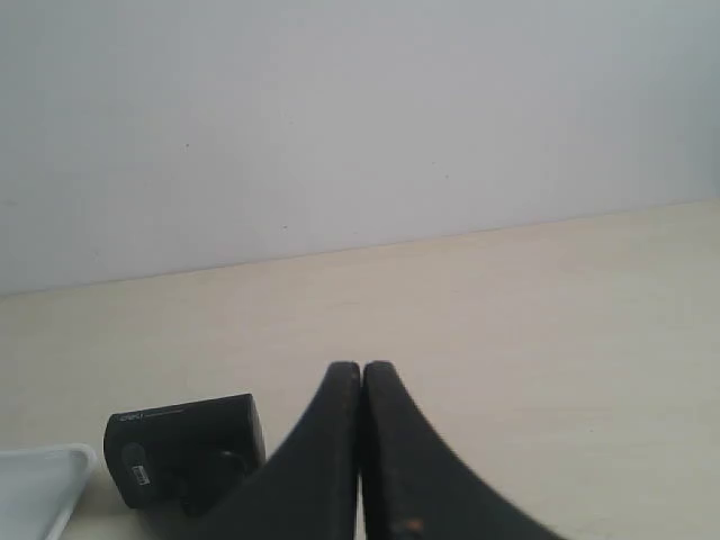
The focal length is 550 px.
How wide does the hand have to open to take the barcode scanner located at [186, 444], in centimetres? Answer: It's about 9.6cm across.
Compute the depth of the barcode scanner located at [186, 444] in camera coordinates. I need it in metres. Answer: Close to 0.359m.
